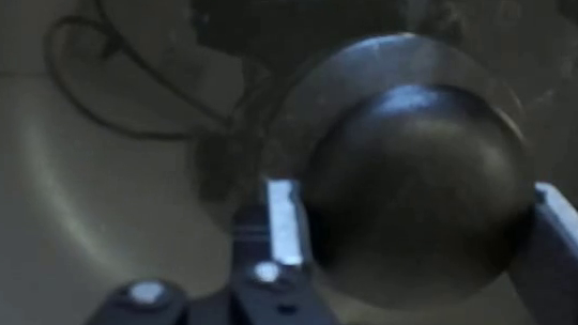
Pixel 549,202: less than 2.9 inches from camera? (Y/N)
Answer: N.
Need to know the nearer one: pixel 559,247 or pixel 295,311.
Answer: pixel 295,311
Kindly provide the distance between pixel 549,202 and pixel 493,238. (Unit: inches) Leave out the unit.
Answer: 0.5
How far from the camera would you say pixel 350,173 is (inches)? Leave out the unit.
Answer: 6.0
